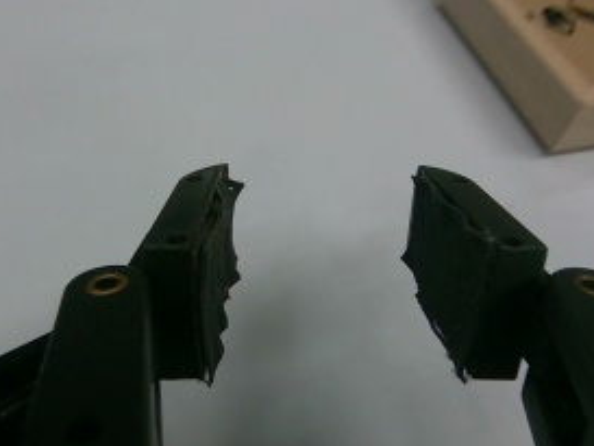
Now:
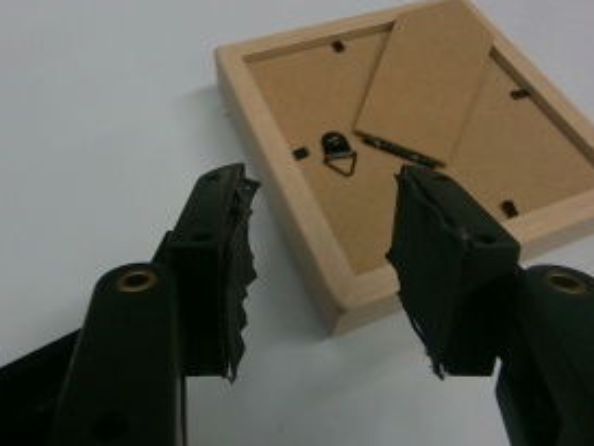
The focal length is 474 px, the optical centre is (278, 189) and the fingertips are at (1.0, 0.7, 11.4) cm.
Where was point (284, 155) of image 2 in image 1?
[518, 18]
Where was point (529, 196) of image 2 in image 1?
out of view
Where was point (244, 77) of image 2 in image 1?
out of view
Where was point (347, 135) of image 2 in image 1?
[563, 11]
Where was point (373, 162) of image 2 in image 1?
[589, 28]
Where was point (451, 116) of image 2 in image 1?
out of view
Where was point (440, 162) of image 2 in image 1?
out of view
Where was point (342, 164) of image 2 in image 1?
[561, 28]
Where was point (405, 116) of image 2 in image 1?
out of view
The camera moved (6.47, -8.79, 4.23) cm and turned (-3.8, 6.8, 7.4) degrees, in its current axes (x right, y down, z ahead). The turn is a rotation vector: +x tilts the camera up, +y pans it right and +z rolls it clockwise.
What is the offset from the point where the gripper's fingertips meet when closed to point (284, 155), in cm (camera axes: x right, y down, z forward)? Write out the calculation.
Same point in image 1: (518, 18)
Lens distortion: small
With the camera's turn undone = (518, 18) rotated by (3.8, -6.8, -7.4) degrees = (432, -35)
Parallax in y = -35 - 155 = -190 px
Pixels from centre = -35 - 189 = -224 px
Depth = (focal length * move down - pixels from centre * move ahead) / parallax = (474 * (-8.79) - (-224) * 4.23) / (-190) = (-4166.46 - (-947.52)) / (-190) = -3218.94 / (-190) = 16.9 cm
Right of the camera = (x - centre x) * depth / focal length = (284 - 278) * 16.9 / 474 = 0.2 cm
Down from the camera = (y - centre y) * depth / focal length = (155 - 189) * 16.9 / 474 = -1.2 cm
Offset = (right, down, depth) - fingertips = (0.2, -1.2, 16.9) - (1.0, 0.7, 11.4) = (-0.8, -1.9, 5.5) cm
Between the fingers? no
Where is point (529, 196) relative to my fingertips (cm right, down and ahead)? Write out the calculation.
Same point in image 1: out of view, so can't triangulate
Depth by eye ~ 15.8 cm
Right of the camera = (x - centre x) * depth / focal length = (529 - 278) * 15.8 / 474 = 8.4 cm
Down from the camera = (y - centre y) * depth / focal length = (196 - 189) * 15.8 / 474 = 0.2 cm
Offset = (right, down, depth) - fingertips = (8.4, 0.2, 15.8) - (1.0, 0.7, 11.4) = (7.4, -0.5, 4.4) cm
Between the fingers? no
